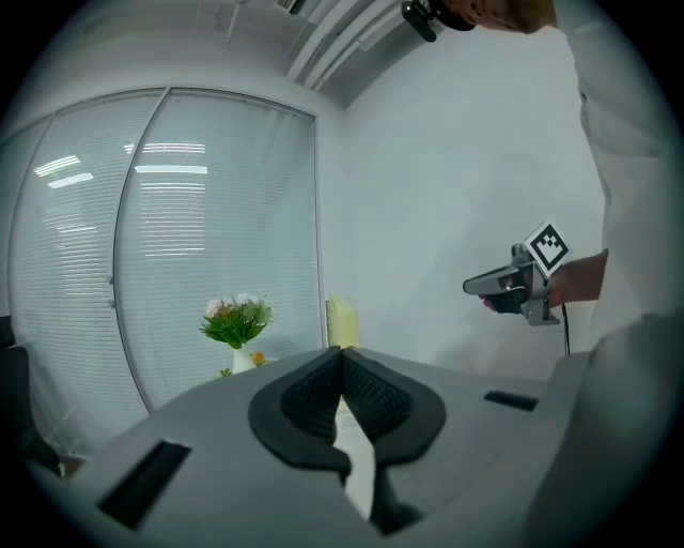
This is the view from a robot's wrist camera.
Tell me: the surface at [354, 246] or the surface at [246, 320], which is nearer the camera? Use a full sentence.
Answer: Between the surface at [354, 246] and the surface at [246, 320], the lens is nearest to the surface at [246, 320].
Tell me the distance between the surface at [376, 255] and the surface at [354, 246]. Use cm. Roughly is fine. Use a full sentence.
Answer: The Euclidean distance from the surface at [376, 255] to the surface at [354, 246] measures 21 cm.
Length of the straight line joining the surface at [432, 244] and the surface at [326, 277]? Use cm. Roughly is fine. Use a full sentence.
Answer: The Euclidean distance from the surface at [432, 244] to the surface at [326, 277] measures 64 cm.
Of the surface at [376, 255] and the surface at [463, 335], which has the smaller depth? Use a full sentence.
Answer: Of the surface at [376, 255] and the surface at [463, 335], nearest the camera position is the surface at [463, 335].
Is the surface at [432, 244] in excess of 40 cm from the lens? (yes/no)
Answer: yes
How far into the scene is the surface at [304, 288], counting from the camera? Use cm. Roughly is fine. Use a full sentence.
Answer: The surface at [304, 288] appears at a camera distance of 94 cm.
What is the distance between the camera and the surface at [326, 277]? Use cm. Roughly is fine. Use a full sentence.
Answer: The camera depth at the surface at [326, 277] is 101 cm.
